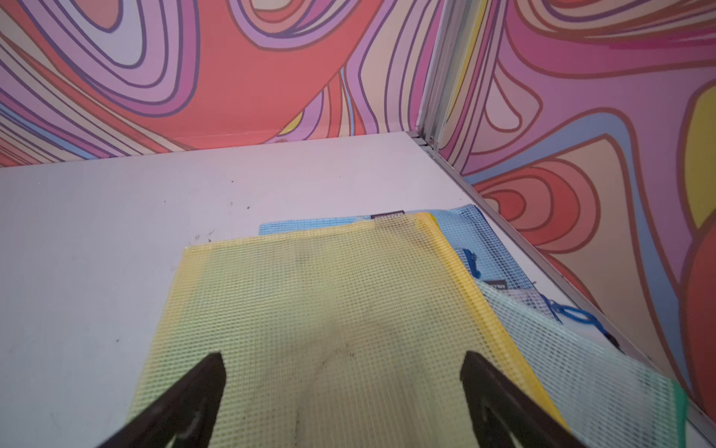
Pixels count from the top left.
Q: How far past the fingertips, in the pointing direction, is the pale green bag @ 605,372 (mm)? A rough figure will do.
A: 46
Q: Check whether the end effector's approach axis comes within 40 mm of the document bag @ 329,290. Write 1 for yes and 0 for no.
A: 0
Q: What is the distance that the fingertips are from the blue bag @ 480,232 (mm)? A rough figure will do.
A: 224
Q: Relative to the gripper, how far over to the left or right is the pale green bag @ 605,372 (mm)? A rough figure will do.
A: right: 164
